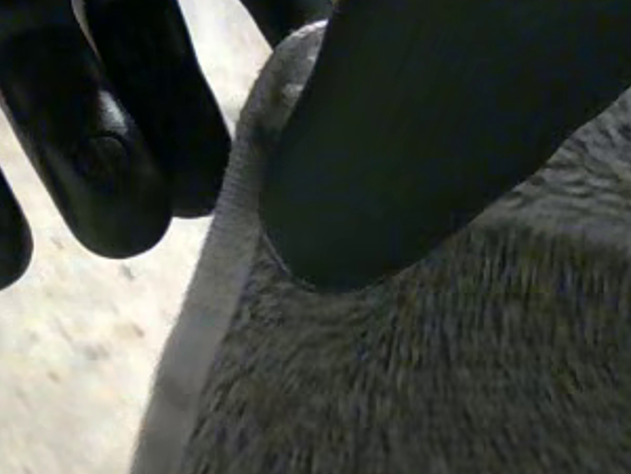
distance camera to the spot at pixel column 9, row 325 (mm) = 672
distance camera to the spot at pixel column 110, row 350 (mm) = 674
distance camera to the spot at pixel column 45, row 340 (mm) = 669
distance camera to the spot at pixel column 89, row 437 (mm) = 622
